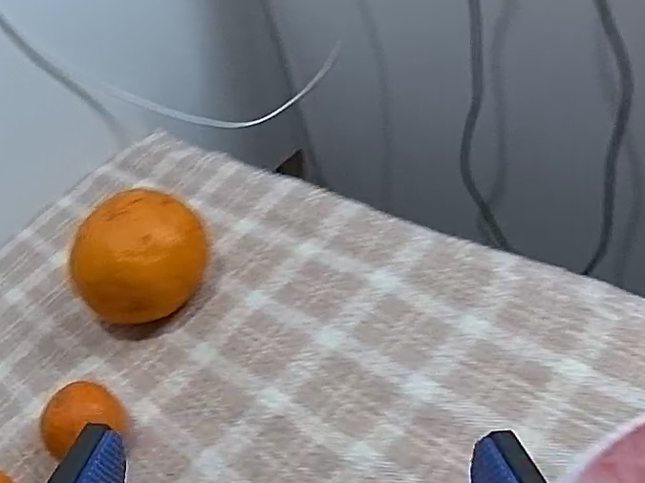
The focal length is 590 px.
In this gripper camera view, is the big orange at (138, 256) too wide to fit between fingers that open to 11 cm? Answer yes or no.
no
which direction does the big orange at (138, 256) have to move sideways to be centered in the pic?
right
